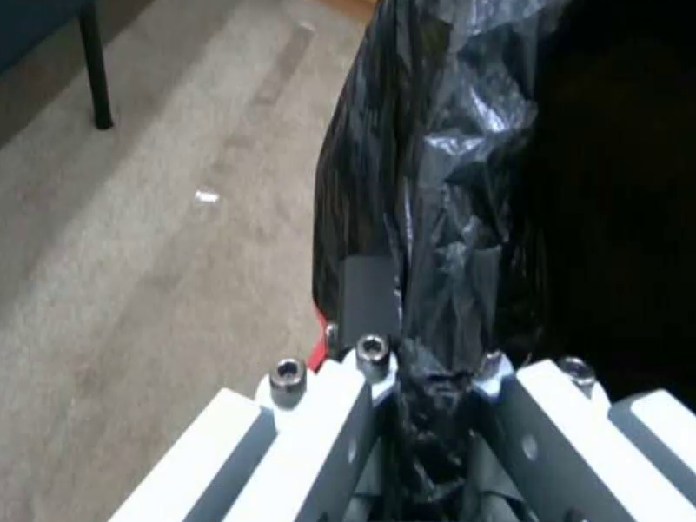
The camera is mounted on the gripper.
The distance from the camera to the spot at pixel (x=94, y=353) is 531 mm.
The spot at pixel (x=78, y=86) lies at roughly 736 mm from the camera.
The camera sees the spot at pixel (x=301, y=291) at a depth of 659 mm.
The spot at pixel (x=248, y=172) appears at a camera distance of 753 mm.
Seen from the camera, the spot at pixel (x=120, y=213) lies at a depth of 637 mm.
